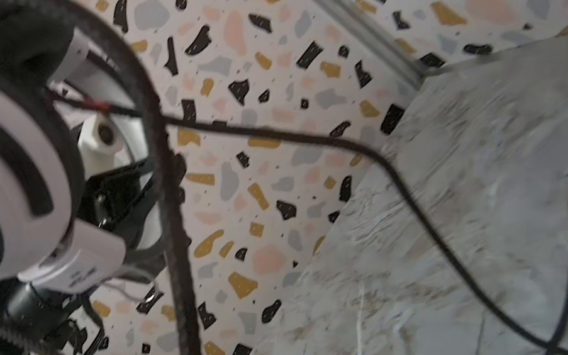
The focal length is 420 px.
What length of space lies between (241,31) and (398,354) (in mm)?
532

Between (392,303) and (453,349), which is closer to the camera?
(453,349)

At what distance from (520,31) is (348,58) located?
259 millimetres

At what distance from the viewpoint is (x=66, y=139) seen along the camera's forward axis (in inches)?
6.63

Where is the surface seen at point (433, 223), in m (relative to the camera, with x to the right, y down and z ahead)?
(0.169, 0.050, 0.553)

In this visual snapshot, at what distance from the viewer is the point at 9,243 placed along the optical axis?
151 millimetres

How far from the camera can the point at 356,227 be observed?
2.236 ft

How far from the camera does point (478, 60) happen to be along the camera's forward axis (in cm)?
72.4

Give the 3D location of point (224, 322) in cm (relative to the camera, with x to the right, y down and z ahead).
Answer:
(-11.3, 24.7, 76.8)

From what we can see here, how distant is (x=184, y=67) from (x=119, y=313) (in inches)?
16.67

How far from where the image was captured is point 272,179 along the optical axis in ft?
2.570

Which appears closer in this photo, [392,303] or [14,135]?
[14,135]

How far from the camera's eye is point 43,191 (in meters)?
0.157

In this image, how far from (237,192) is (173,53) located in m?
0.258

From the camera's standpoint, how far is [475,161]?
0.560 meters

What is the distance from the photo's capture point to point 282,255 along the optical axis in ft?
2.610

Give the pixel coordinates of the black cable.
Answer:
[174,217]

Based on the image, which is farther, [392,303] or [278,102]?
[278,102]
